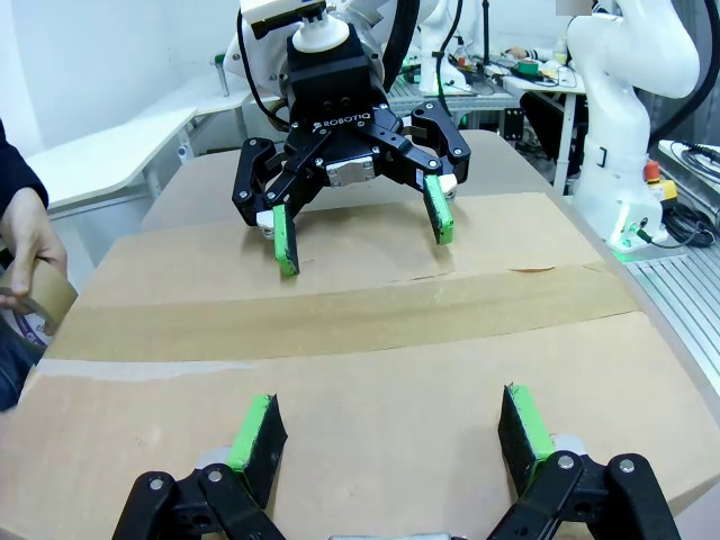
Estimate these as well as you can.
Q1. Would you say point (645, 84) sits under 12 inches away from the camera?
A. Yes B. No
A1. B

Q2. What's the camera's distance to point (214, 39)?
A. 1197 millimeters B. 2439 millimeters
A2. B

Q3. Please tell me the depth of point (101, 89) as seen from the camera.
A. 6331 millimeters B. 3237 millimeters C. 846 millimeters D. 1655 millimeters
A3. D

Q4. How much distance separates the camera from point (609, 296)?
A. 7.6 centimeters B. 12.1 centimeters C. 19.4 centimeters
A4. C

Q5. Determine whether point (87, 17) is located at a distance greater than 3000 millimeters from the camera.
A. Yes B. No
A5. B

